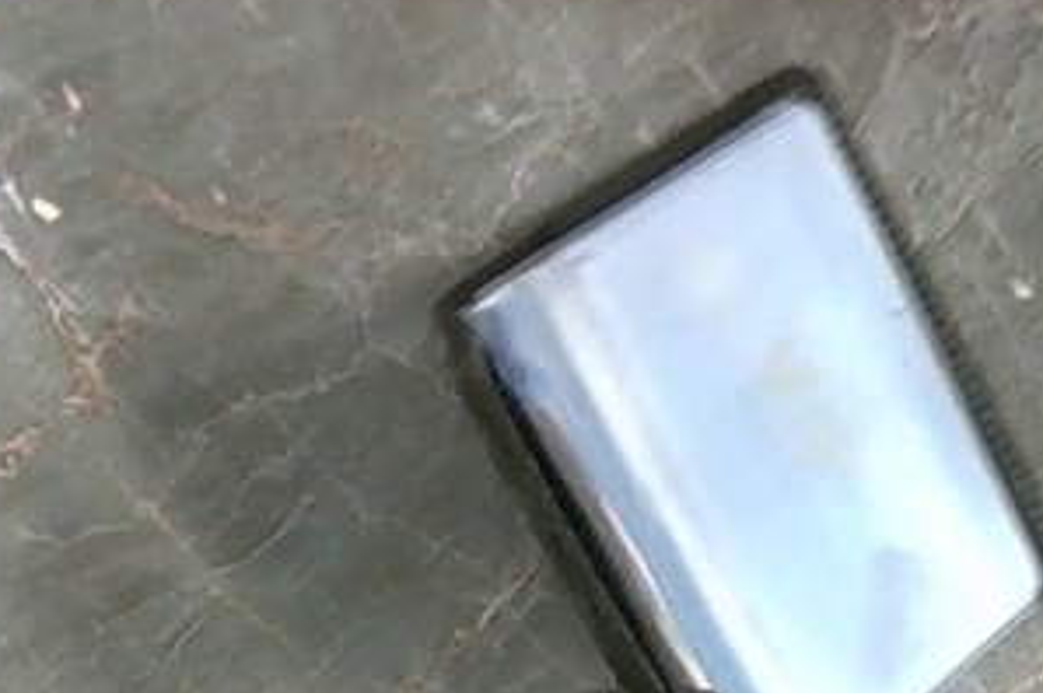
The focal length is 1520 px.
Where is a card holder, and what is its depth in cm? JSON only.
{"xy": [761, 484], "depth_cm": 24.2}
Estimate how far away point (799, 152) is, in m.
0.24
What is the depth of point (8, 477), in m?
0.20
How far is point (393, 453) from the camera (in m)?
0.23
